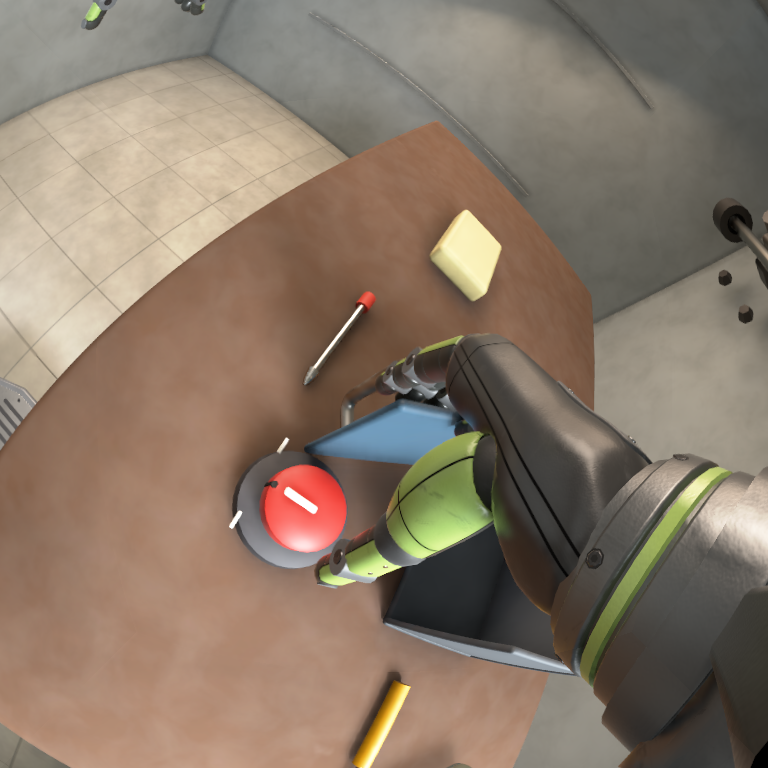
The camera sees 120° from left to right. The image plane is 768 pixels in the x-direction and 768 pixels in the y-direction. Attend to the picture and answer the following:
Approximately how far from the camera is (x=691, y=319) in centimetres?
135.2

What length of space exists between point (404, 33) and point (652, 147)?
1336 millimetres

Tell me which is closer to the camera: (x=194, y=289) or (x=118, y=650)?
(x=118, y=650)

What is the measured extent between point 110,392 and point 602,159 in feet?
6.67

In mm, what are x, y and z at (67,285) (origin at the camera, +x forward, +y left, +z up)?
(845, 1023, 319)

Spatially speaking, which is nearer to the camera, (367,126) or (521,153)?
(521,153)

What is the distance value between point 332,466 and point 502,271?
1.691 feet

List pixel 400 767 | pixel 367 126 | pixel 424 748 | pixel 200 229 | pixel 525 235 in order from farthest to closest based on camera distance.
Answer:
pixel 367 126 → pixel 200 229 → pixel 525 235 → pixel 424 748 → pixel 400 767

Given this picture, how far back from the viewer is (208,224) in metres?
1.23

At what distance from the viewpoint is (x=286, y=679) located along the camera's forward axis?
0.23 metres

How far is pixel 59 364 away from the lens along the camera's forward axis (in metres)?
0.78

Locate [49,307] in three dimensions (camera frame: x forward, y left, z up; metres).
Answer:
(0.793, 1.047, 0.240)

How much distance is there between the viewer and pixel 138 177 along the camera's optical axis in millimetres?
1090

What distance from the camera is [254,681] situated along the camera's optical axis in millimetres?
212

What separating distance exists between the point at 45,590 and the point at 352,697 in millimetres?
270

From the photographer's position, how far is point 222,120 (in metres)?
1.44

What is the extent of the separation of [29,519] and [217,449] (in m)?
0.17

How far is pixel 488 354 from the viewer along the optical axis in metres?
0.12

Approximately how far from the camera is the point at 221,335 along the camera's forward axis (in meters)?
0.30

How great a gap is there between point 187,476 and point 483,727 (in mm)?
450

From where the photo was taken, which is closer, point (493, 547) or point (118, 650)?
point (118, 650)

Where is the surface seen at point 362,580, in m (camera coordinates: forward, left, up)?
(0.139, 0.009, -0.083)

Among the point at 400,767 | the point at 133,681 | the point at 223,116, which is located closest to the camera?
the point at 133,681
